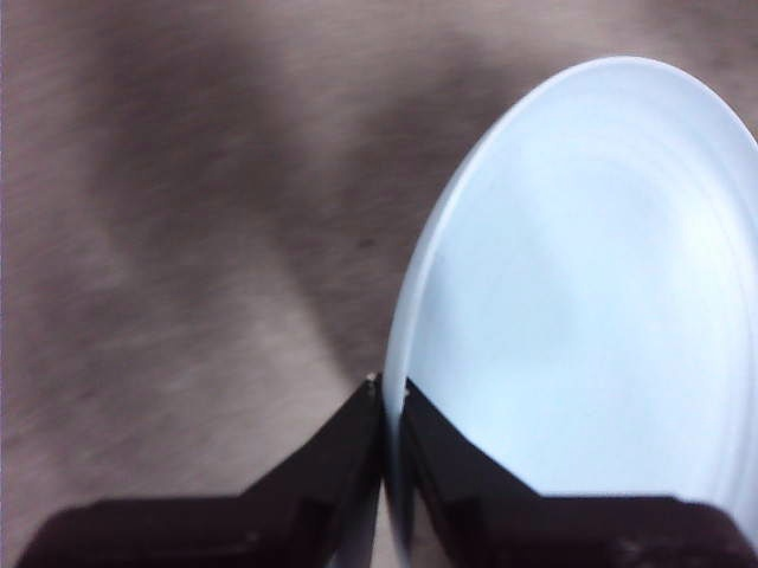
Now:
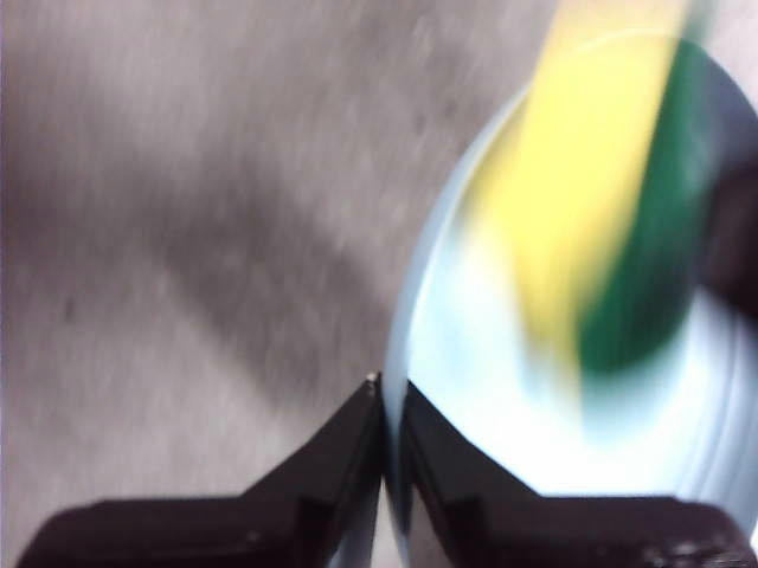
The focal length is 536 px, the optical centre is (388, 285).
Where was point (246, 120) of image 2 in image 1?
[543, 54]
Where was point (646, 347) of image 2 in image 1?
out of view
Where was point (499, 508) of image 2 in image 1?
on the gripper
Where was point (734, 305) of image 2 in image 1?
out of view
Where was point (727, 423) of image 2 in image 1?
out of view
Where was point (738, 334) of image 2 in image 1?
out of view
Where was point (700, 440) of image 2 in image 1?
out of view
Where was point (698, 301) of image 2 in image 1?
out of view
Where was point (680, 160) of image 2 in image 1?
out of view
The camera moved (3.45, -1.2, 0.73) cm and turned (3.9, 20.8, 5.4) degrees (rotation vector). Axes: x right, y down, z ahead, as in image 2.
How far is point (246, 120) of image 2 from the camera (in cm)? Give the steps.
Same point in image 1: (543, 54)
Lens distortion: small
Corrected for the turn = (543, 54) rotated by (-3.9, -20.8, -5.4) degrees = (324, 99)
Parallax in x = 324 - 246 = 78 px
Pixels from centre = 324 - 388 = -64 px
Depth = (focal length * move right - pixels from centre * move ahead) / parallax = (536 * 3.45 - (-64) * 0.73) / 78 = (1849.2 - (-46.72)) / 78 = 1895.92 / 78 = 24.3 cm
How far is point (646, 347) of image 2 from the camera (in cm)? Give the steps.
Same point in image 1: out of view, so can't triangulate
Estimated depth ≈ 17.8 cm
